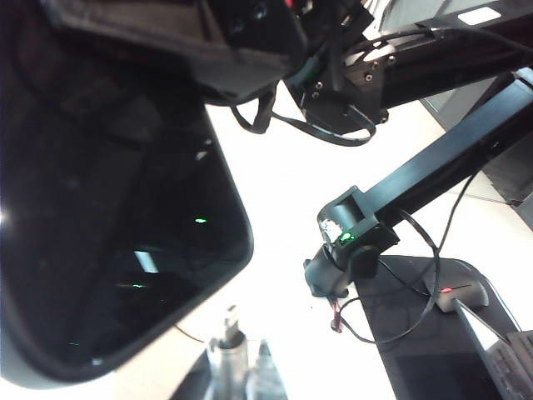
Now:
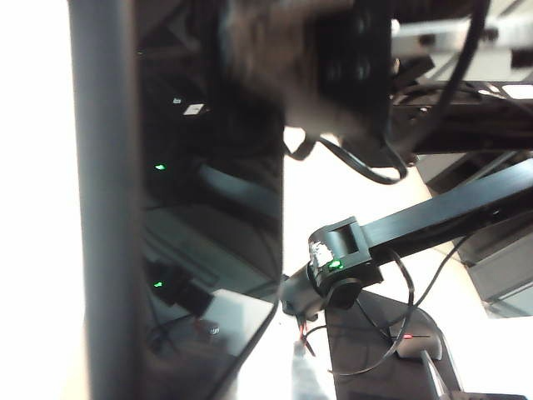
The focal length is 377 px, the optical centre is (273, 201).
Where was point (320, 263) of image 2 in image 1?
[331, 239]
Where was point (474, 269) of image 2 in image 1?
[521, 207]
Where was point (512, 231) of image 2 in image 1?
out of view
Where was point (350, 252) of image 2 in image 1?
[357, 221]
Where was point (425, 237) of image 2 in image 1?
[430, 188]
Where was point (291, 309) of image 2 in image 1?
[320, 291]
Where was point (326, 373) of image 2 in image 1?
[368, 345]
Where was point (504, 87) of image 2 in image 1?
[459, 17]
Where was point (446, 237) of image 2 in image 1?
[452, 181]
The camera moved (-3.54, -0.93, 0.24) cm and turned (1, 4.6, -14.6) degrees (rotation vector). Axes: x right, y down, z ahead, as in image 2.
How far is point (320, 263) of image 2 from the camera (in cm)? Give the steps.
Same point in image 1: (331, 239)
Lens distortion: small
Corrected for the turn = (331, 239) rotated by (-1, -4.6, 14.6) degrees = (289, 255)
Parallax in x = 289 − 320 = -31 px
Pixels from centre = 289 − 273 = 16 px
Depth = (focal length × move right − pixels from centre × move ahead) ÷ parallax = (377 × (-3.54) − 16 × 0.24) ÷ (-31) = (-1334.58 − 3.84) ÷ (-31) = -1338.42 ÷ (-31) = 43.2 cm
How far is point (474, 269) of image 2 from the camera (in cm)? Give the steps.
Same point in image 1: (521, 207)
Lens distortion: small
Corrected for the turn = (521, 207) rotated by (-1, -4.6, 14.6) degrees = (471, 269)
Parallax in x = 471 − 474 = -3 px, too small to triangulate
Estimated depth ≈ 396.4 cm
